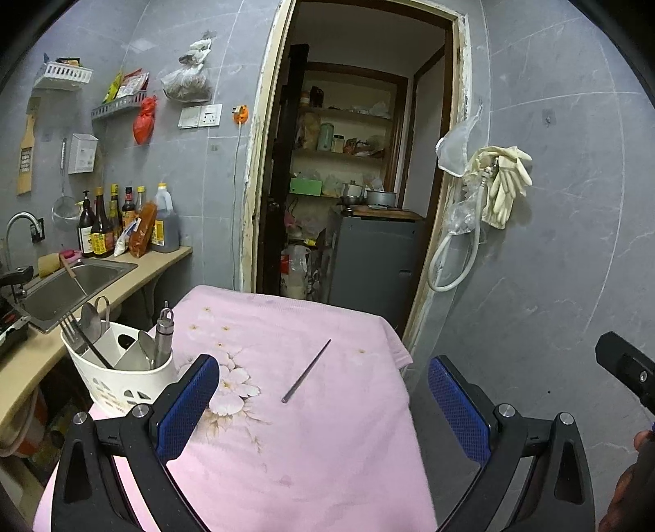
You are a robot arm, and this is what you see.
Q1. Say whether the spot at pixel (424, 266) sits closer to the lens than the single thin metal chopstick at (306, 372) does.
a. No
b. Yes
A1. a.

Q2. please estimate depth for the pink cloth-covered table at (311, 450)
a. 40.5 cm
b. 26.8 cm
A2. b.

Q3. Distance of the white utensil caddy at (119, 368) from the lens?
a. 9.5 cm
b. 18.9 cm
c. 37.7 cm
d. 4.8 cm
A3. b.

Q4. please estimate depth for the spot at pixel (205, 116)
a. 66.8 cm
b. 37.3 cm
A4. a.

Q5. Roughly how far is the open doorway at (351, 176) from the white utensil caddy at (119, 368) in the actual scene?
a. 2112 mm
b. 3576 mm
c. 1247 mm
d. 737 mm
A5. a.

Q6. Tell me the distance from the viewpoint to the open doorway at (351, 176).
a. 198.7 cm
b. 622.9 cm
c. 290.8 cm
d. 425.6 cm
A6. a.

